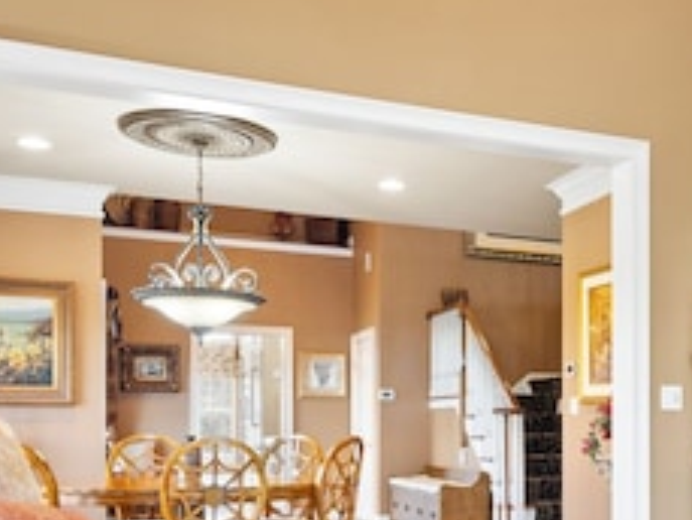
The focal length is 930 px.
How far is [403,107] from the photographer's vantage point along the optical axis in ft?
13.7

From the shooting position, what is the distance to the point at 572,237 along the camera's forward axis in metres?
6.59

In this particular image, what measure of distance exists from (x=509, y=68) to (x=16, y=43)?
6.24 ft

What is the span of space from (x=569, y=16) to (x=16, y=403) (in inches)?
213

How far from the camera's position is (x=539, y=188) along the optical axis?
7.29 m

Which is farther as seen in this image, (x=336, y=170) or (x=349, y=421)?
(x=349, y=421)

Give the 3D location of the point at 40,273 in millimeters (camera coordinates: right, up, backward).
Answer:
(-2204, -167, -7997)

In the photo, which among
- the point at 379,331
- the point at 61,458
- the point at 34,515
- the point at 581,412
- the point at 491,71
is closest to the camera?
the point at 34,515

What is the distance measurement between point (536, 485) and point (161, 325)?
506 centimetres

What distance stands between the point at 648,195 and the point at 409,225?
544 centimetres

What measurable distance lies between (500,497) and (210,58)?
5.00m

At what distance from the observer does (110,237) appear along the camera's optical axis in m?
11.2

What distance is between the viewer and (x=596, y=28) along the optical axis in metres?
4.46

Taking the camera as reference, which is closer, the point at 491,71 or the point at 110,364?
the point at 491,71

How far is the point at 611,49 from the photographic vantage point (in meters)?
4.47

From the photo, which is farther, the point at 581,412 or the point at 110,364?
the point at 110,364

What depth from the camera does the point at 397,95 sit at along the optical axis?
419 centimetres

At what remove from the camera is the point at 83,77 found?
3894mm

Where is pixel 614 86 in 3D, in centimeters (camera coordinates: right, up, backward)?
(127, 83, -444)

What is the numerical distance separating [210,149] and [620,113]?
8.66 feet

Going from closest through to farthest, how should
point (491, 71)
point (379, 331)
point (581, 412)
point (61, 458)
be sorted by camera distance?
point (491, 71), point (581, 412), point (61, 458), point (379, 331)

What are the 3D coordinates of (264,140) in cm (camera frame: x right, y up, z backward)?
(-41, 66, -588)

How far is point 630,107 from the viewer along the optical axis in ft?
14.5
